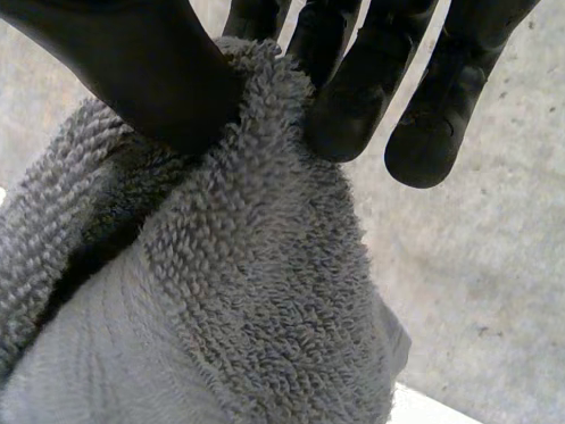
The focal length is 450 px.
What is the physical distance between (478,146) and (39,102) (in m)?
0.69

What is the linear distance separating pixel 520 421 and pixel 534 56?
1.359 ft

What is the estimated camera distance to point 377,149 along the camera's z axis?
1.790 feet

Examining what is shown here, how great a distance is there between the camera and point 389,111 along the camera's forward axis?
0.53m

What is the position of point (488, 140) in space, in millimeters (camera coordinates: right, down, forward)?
(230, -80, 497)

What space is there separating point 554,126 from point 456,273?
194 mm

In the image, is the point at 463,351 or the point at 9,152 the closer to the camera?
the point at 463,351

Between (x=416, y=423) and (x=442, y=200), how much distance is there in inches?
10.11

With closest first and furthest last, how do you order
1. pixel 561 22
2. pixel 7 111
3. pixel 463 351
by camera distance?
pixel 561 22 → pixel 463 351 → pixel 7 111

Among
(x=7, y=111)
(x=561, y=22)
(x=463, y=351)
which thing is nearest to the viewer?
(x=561, y=22)

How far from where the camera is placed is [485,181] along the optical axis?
0.51m

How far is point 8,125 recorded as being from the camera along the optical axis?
2.571 feet

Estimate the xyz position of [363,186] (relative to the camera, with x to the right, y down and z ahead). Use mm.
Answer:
(100, -32, 560)

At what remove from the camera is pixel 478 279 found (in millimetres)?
527

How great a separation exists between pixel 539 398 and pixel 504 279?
0.467 feet

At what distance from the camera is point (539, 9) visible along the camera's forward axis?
1.498 feet

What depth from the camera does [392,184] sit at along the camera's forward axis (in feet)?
1.79

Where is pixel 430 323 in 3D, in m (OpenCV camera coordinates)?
(0.180, 0.136, 0.556)

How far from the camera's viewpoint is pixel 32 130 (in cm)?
76.2

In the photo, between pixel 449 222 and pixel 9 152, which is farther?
pixel 9 152

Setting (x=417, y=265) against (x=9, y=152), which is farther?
(x=9, y=152)

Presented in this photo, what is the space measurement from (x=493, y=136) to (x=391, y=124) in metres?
0.11

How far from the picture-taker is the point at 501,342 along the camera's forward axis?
20.79 inches
